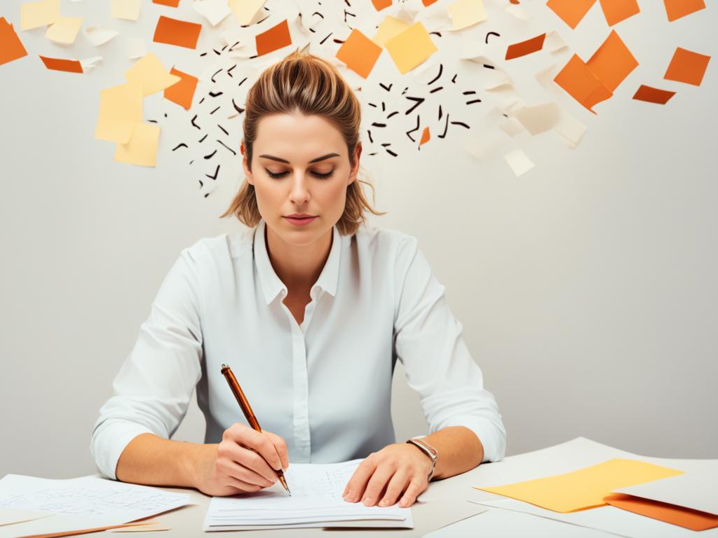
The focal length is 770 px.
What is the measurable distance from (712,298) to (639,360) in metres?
0.22

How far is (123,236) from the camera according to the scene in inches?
69.8

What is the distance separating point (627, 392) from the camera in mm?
1801

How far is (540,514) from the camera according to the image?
0.87m

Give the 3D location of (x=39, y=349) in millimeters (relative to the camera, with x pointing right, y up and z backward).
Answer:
(-737, -187, -1756)

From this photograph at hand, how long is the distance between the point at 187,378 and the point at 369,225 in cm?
66

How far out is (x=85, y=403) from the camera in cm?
178

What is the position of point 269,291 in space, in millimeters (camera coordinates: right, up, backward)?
(-159, -41, -1364)

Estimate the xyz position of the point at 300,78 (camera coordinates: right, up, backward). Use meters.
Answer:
(-0.10, 0.32, -1.29)

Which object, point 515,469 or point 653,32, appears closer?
point 515,469

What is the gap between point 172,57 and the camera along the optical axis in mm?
1742

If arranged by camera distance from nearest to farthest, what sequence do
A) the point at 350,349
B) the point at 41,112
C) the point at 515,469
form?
the point at 515,469 < the point at 350,349 < the point at 41,112

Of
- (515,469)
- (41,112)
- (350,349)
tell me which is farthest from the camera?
(41,112)

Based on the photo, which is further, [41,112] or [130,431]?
[41,112]

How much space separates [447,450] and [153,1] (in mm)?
1231

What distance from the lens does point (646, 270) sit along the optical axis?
1.78 metres

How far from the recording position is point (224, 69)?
1.76 m

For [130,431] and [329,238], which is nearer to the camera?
[130,431]

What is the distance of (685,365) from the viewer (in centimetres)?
178

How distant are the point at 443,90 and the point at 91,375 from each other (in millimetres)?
1053

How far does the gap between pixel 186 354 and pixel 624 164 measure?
3.57ft

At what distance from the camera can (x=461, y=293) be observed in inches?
71.6

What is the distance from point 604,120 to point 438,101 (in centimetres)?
38
